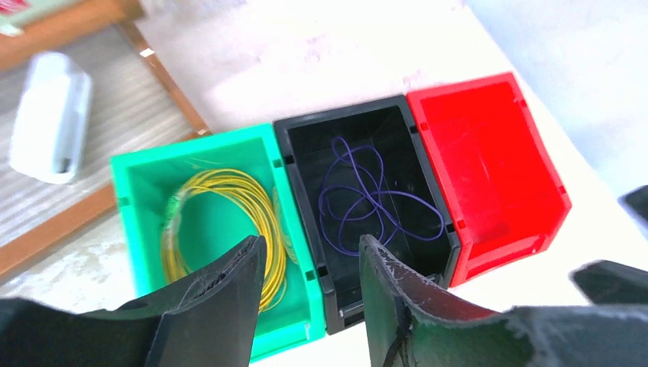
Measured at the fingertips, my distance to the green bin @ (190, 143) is 151 mm.
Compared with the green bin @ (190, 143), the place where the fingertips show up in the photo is lower.
